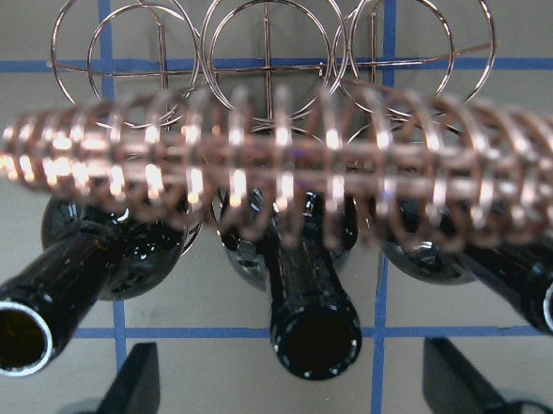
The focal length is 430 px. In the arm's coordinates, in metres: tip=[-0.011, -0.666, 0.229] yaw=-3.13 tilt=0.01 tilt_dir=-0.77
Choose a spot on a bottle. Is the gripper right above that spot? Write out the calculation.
Bottle: pixel (139, 258)
Spot straight below the gripper: (272, 233)
Offset right in the picture ~ -0.066 m
Offset up in the picture ~ 0.024 m (measured parallel to the ground, though from here the point appears below the landing spot)
Picture right, in the arm's axes = (cos(yaw), sin(yaw)) = (cos(-3.13), sin(-3.13)) = (-1.000, -0.012)
Picture up, in the arm's axes = (-sin(yaw), cos(yaw)) = (0.012, -1.000)
Move = offset right * picture right + offset up * picture up = -0.066 * (-1.000, -0.012) + 0.024 * (0.012, -1.000) = (0.066, -0.023) m
New position = tip + move = (-0.011, -0.666) + (0.066, -0.023) = (0.055, -0.689) m
Length of the move = sqrt(0.066**2 + (-0.023)**2) = 0.070 m
Lined up (within 0.02 m)? 0.070 >= 0.02, so no
